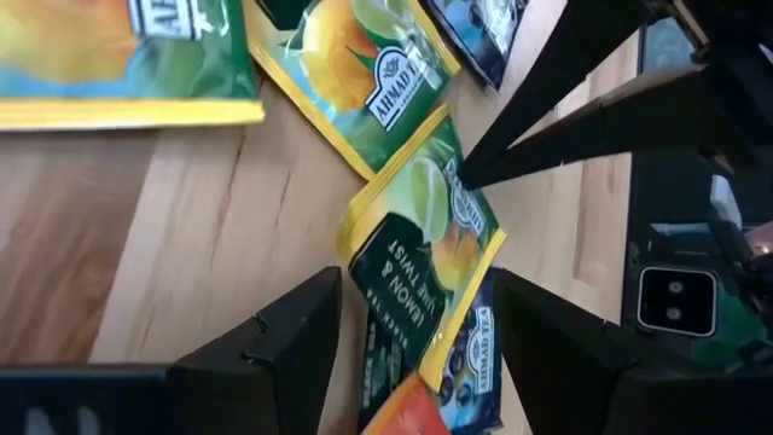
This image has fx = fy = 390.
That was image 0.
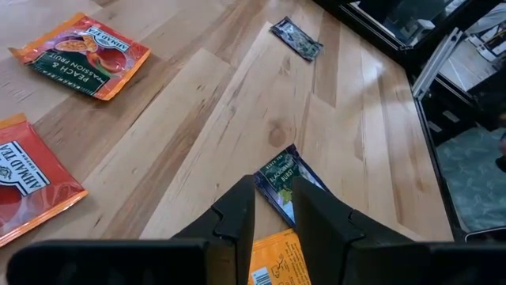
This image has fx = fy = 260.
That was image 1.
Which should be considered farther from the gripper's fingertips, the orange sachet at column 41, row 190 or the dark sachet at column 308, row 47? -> dark sachet
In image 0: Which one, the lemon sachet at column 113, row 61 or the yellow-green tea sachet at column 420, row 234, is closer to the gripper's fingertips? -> yellow-green tea sachet
